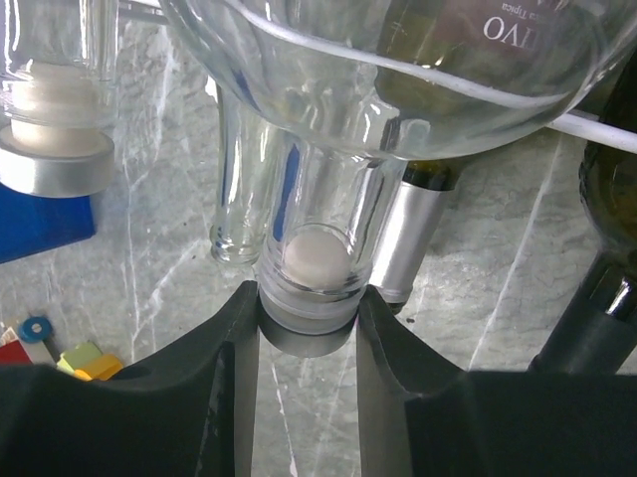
**Give me the depth of the point at (538, 186).**
Roughly 0.208 meters from the viewpoint.

**Give me the depth of the point at (360, 141).**
Roughly 0.090 meters from the viewpoint.

**Give me the depth of the point at (120, 197).**
Roughly 0.364 meters from the viewpoint.

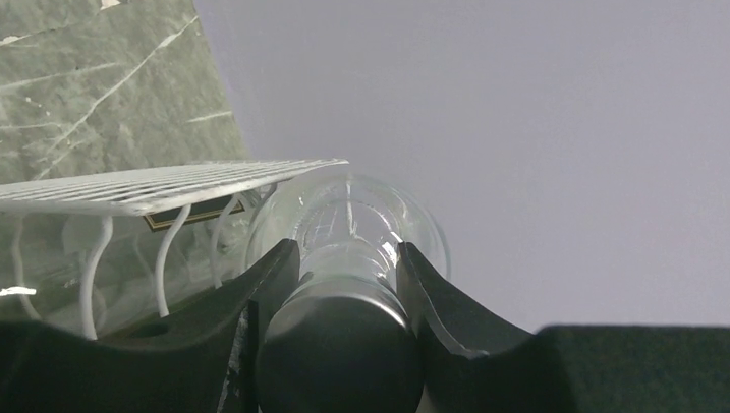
**Give me the depth of the point at (272, 2).**
Roughly 0.369 meters from the viewpoint.

**Give me the depth of the point at (459, 43).**
Roughly 0.356 meters from the viewpoint.

**Give me the depth of the point at (634, 235).**
Roughly 0.424 meters from the viewpoint.

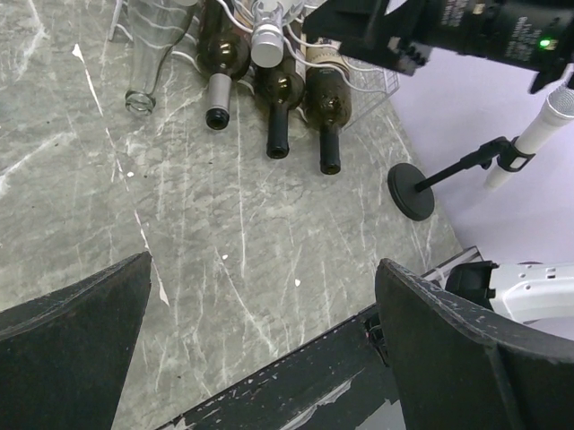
**Give me the depth of the point at (44, 220).**
Roughly 0.360 meters from the viewpoint.

**Give me the depth of the point at (173, 52).**
Roughly 0.509 meters from the viewpoint.

**Give me the depth of the point at (158, 90).**
Roughly 0.493 meters from the viewpoint.

